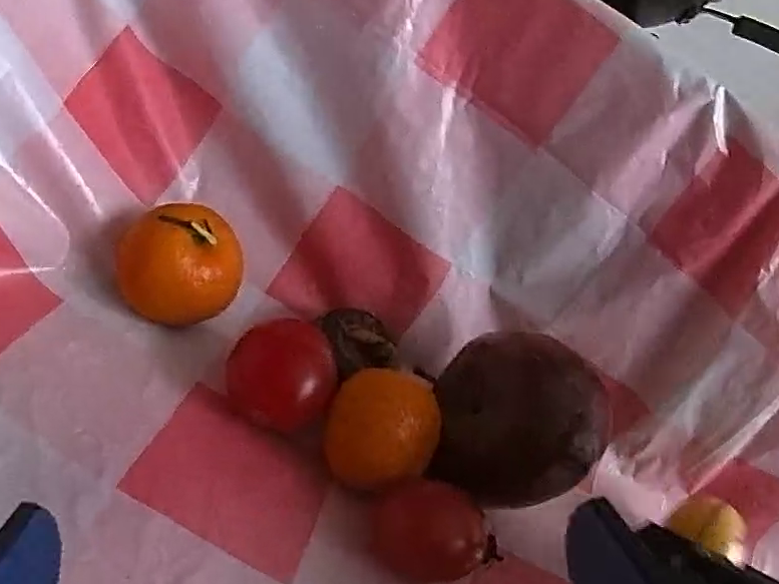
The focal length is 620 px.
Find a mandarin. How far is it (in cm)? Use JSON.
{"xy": [176, 266], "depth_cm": 20.3}
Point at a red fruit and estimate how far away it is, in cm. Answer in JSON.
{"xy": [431, 532], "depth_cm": 17.3}
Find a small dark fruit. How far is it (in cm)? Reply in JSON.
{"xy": [361, 337], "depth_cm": 22.5}
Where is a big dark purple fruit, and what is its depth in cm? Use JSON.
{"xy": [523, 418], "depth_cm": 18.7}
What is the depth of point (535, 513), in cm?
23.2
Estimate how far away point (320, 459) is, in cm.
20.7
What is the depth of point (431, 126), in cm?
21.6
